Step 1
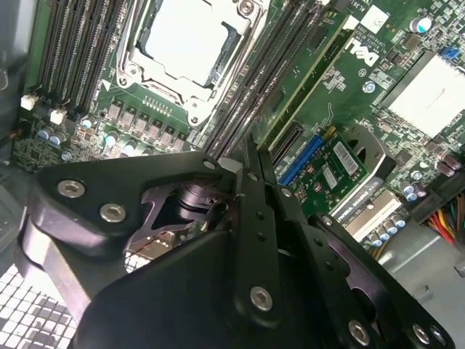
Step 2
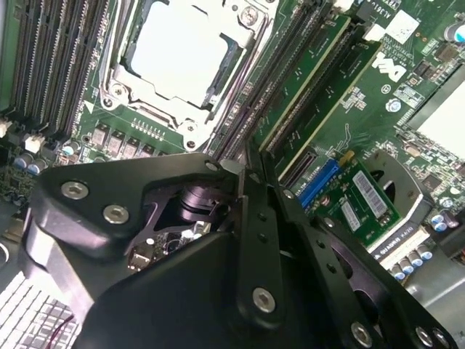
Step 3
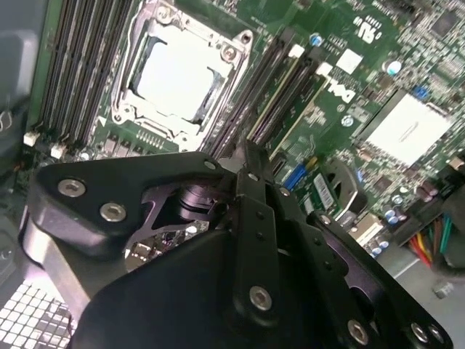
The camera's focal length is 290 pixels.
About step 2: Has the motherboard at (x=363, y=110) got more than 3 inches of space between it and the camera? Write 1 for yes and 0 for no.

1

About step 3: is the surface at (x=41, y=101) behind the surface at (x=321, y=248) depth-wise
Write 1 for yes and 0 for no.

1

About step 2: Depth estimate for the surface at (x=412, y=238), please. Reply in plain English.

8.0 inches or so.

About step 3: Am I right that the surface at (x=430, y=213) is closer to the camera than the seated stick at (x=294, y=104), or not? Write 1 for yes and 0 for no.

0

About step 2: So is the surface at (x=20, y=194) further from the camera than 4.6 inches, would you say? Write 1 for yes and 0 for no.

1

